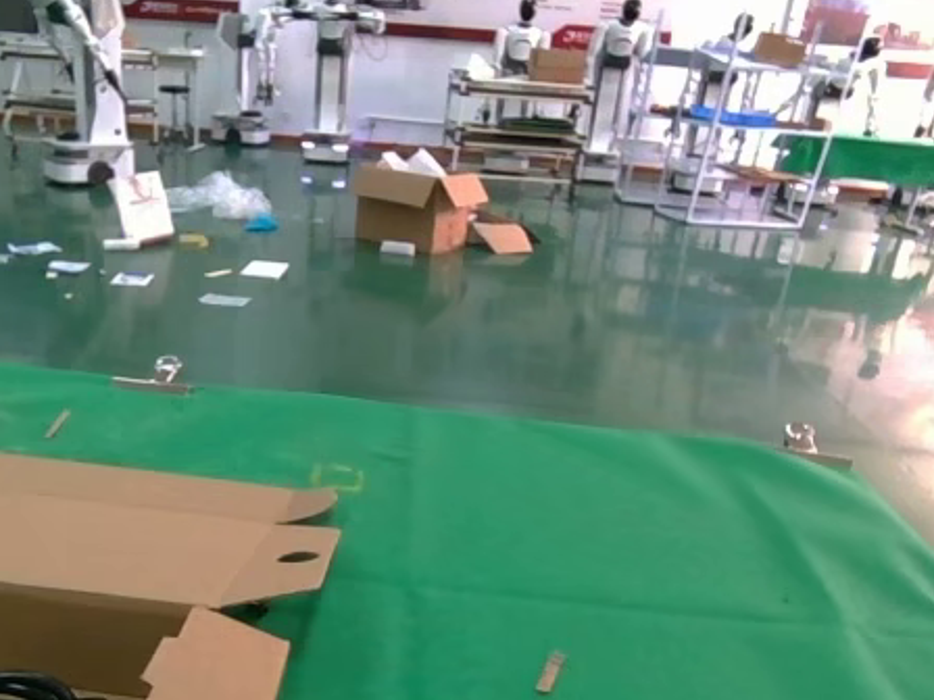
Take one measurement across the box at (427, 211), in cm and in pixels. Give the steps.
Real span ≈ 58.5 cm
Opposite edges: (357, 206), (467, 215)
Span in the image = √((467 − 357)² + (215 − 206)²) = 110 px
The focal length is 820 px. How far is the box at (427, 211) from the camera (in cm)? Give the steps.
Depth = focal length × real span / span in the image = 820 × 58.5 / 110 = 436.1 cm
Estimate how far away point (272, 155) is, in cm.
623.9
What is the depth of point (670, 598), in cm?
51.8
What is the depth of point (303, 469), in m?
0.641
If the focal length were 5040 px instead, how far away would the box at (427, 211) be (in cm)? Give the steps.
Depth = focal length × real span / span in the image = 5040 × 58.5 / 110 = 2680.4 cm
